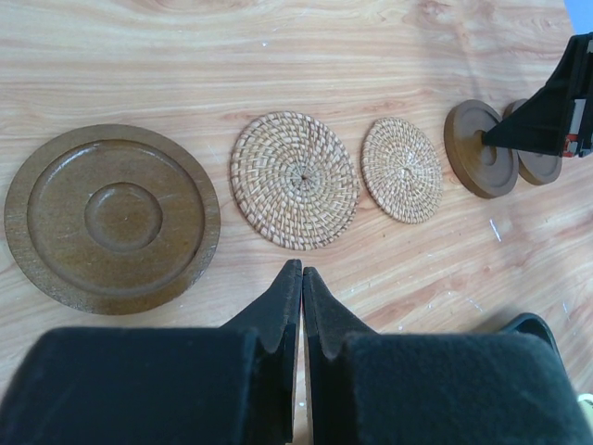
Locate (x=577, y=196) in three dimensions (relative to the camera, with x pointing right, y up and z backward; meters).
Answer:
(0.377, 0.041, -0.489)

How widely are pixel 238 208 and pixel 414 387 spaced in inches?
8.88

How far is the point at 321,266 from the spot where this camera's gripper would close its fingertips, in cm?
12.3

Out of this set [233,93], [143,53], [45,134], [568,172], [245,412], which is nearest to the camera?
[245,412]

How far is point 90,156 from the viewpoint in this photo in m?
0.20

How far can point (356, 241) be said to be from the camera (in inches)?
11.46

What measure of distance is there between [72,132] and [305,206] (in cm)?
15.2

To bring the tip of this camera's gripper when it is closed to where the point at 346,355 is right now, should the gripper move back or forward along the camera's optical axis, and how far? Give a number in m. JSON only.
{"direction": "back", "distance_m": 0.115}

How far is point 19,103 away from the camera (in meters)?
0.20

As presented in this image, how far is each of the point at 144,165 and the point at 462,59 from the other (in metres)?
0.38

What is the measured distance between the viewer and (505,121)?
0.37 meters

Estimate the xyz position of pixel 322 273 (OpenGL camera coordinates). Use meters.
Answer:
(0.015, -0.035, -0.270)

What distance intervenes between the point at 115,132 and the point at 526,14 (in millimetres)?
589

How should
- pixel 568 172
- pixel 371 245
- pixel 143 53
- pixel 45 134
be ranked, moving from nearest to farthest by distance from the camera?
pixel 45 134
pixel 143 53
pixel 371 245
pixel 568 172

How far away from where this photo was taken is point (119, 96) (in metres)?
0.22

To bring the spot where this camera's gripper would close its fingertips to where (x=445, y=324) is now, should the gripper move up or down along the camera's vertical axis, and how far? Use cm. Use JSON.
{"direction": "down", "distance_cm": 6.9}

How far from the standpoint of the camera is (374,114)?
1.078 ft

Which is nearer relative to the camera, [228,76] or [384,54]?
[228,76]

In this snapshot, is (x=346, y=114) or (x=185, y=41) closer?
(x=185, y=41)

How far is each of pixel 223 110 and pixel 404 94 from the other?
0.624 ft

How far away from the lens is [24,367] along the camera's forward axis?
3.2 centimetres

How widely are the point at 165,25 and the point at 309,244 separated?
0.18 meters

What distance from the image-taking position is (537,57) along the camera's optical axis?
0.51 meters

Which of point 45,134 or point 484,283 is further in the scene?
point 484,283

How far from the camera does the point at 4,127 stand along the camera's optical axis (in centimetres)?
19.1

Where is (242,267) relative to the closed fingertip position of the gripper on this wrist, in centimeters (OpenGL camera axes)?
(-3.9, -0.9, -9.2)

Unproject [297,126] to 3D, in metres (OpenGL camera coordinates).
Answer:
(-0.003, 0.077, -0.279)
